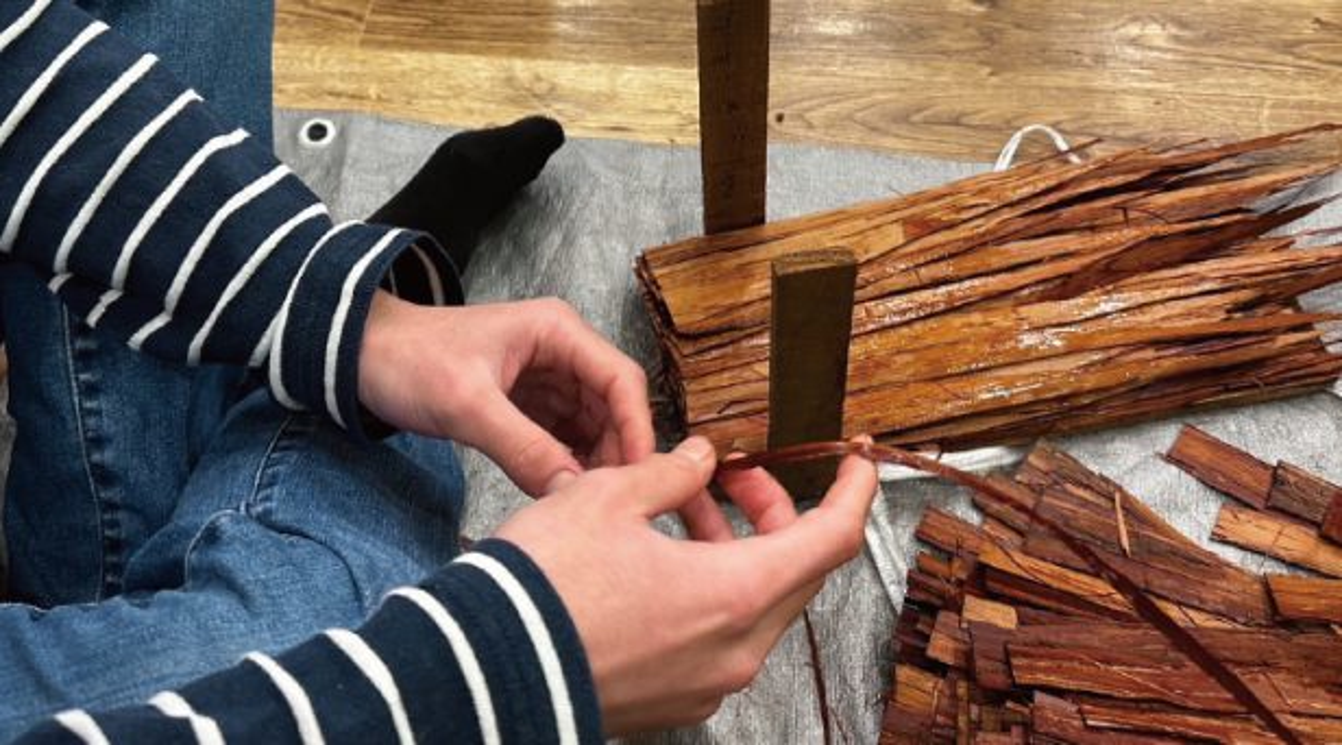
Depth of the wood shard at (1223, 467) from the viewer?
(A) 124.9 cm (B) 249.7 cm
A
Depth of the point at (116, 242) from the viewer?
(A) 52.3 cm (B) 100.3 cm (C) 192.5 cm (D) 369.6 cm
B
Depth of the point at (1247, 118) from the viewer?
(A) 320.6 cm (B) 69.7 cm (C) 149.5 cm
C
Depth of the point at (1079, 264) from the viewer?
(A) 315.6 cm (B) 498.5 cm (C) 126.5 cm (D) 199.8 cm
C
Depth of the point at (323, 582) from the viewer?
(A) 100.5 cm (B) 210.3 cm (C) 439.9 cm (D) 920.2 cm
A
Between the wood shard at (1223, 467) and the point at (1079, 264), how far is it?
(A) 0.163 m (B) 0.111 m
A
